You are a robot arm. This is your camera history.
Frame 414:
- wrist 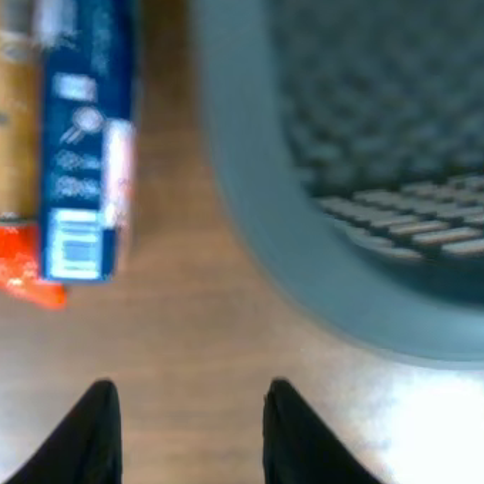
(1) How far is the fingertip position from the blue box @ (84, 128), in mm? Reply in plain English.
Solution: From the end effector fingertips to the blue box @ (84, 128) it is 252 mm.
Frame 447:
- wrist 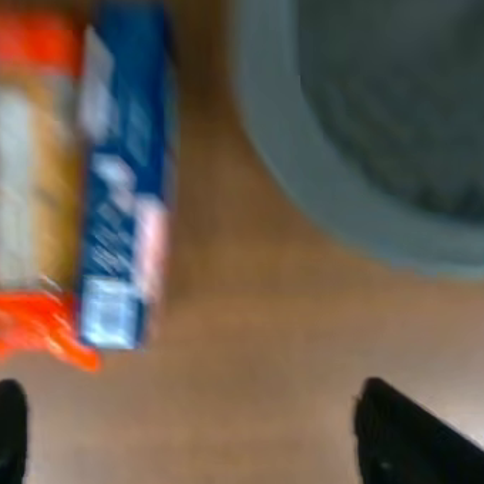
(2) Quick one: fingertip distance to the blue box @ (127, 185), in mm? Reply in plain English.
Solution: Measured from the fingertips, the blue box @ (127, 185) is 267 mm away.
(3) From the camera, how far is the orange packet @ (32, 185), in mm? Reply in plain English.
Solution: From where the picture was taken, the orange packet @ (32, 185) is about 382 mm away.
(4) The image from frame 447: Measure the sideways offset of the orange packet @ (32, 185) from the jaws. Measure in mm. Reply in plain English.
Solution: The lateral shift required before the jaws line up with the orange packet @ (32, 185) is 148 mm to the left.
